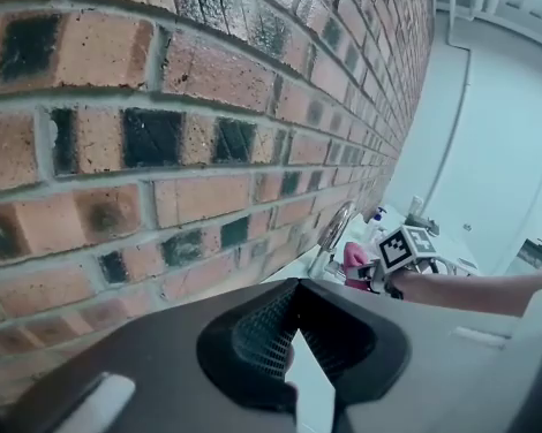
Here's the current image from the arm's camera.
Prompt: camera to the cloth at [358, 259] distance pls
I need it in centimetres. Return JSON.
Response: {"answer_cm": 39.8}

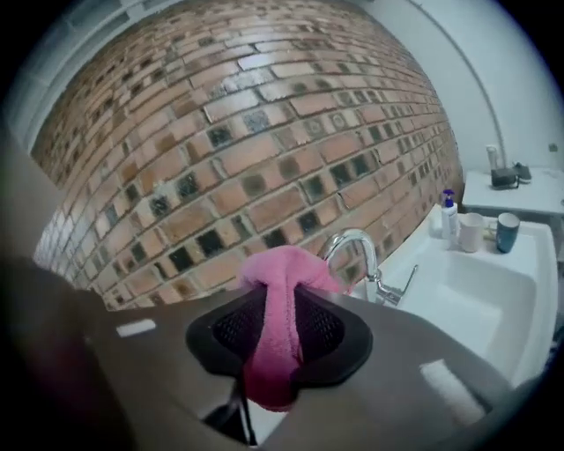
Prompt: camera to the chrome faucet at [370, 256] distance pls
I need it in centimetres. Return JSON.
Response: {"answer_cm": 23.5}

